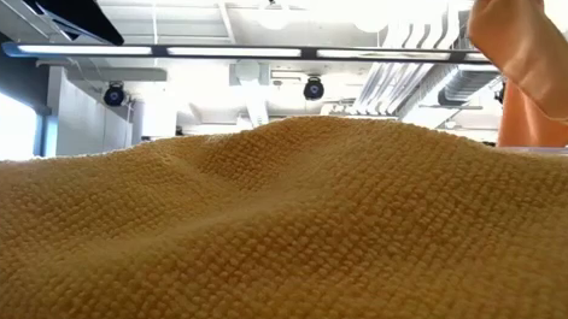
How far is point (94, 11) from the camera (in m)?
0.413
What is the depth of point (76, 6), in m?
0.408
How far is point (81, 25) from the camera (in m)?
0.416
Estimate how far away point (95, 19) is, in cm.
41.5
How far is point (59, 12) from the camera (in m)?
0.399
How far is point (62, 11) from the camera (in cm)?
40.1
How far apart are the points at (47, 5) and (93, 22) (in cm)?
4.2
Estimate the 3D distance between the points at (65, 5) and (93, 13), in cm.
2.6
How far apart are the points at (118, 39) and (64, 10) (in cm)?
5.5
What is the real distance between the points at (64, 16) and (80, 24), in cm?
1.5
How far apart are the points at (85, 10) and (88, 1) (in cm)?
1.0
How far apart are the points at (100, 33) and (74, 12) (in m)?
0.029
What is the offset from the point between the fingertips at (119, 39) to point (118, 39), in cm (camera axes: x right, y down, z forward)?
0.0, 0.2, -0.4
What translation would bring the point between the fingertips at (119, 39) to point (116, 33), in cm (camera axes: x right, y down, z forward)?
-0.1, -0.4, -0.6
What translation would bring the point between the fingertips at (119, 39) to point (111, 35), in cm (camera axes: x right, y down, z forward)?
-0.6, -0.1, -0.7
